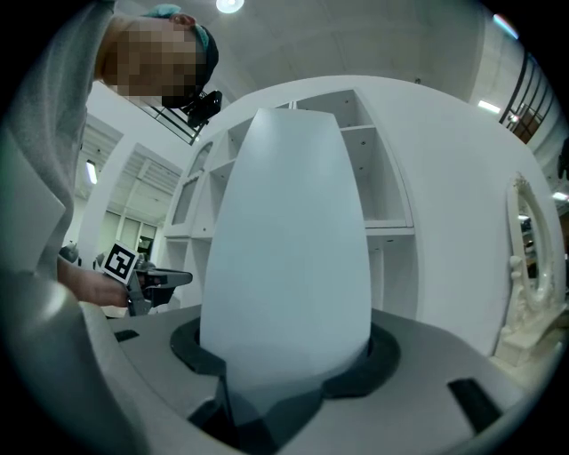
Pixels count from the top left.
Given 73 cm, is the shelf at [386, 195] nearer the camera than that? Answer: yes
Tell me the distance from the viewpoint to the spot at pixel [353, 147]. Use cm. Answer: about 37.5 cm
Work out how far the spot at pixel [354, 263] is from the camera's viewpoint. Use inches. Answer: about 2.7 in
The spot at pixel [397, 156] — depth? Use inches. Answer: about 9.5 in
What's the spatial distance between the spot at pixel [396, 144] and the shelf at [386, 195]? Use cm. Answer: about 19.2 cm
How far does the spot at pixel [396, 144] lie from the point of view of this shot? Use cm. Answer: about 30.7 cm
